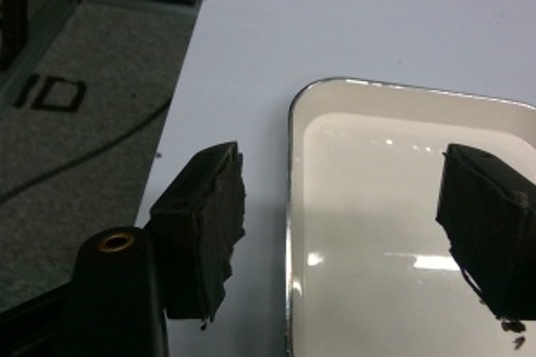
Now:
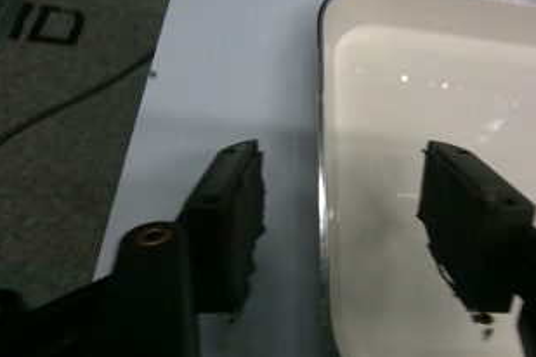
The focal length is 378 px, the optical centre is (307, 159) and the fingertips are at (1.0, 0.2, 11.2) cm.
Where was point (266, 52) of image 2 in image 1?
[249, 137]
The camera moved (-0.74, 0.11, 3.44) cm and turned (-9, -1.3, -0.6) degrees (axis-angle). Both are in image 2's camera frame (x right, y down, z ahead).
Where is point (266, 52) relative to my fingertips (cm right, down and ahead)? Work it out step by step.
In image 1: (249, 137)
Lens distortion: small
With the camera's turn undone = (249, 137) rotated by (9, 1.3, 0.6) degrees = (257, 76)
Parallax in y = 76 - 52 = 24 px
Pixels from centre = 76 - 159 = -83 px
Depth = (focal length * move down - pixels from centre * move ahead) / parallax = (378 * 0.11 - (-83) * 3.44) / 24 = (41.58 - (-285.52)) / 24 = 327.1 / 24 = 13.6 cm
Right of the camera = (x - centre x) * depth / focal length = (266 - 307) * 13.6 / 378 = -1.5 cm
Down from the camera = (y - centre y) * depth / focal length = (52 - 159) * 13.6 / 378 = -3.8 cm
From the fingertips = (right, down, depth) - fingertips = (-1.5, -3.8, 13.6) - (1.0, 0.2, 11.2) = (-2.5, -4.0, 2.4) cm
Would closing now pinch that exact spot? no
